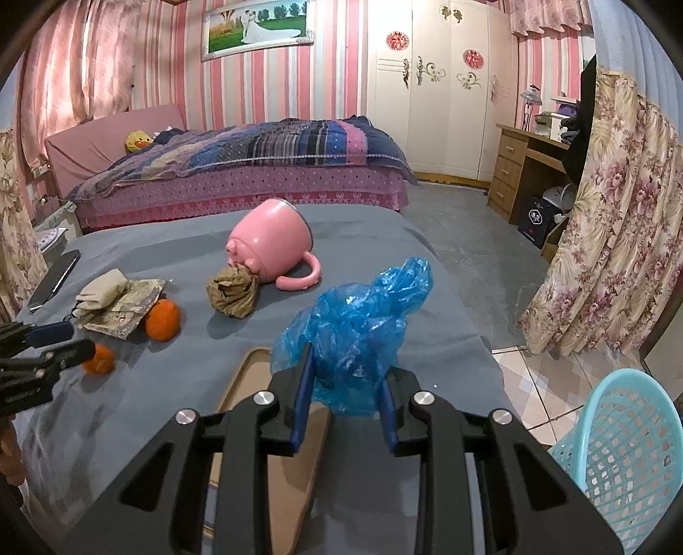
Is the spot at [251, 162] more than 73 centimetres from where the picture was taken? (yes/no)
yes
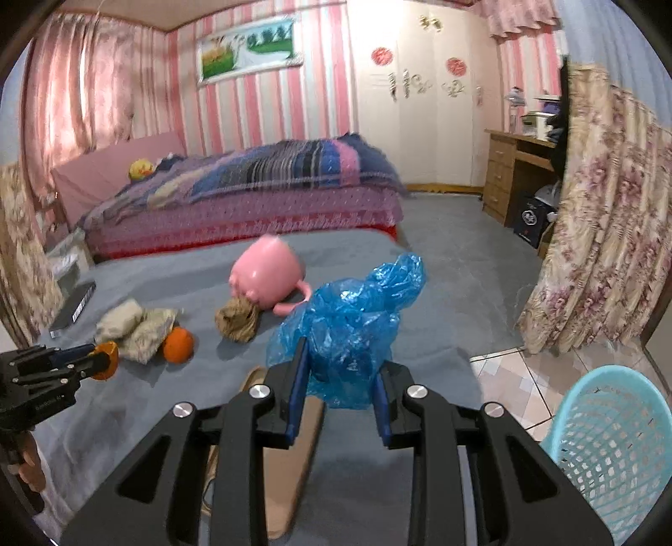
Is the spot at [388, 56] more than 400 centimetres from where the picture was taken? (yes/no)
no
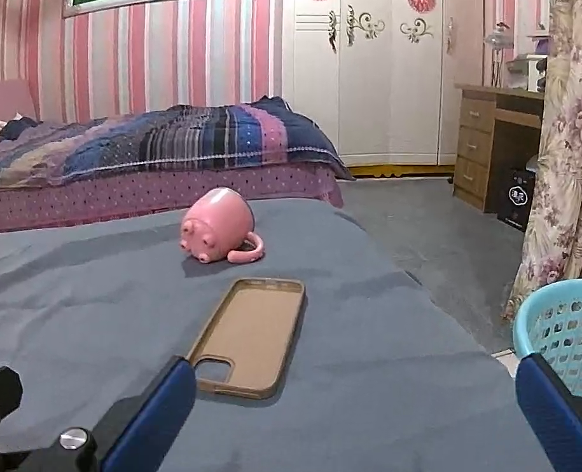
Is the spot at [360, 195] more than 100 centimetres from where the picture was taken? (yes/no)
yes
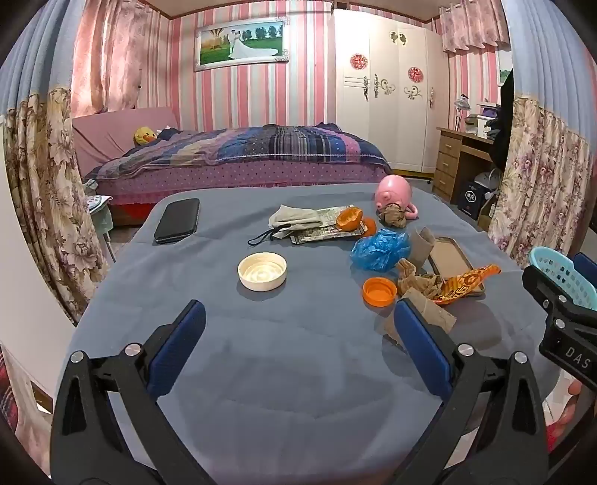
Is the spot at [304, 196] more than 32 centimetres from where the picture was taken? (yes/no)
yes
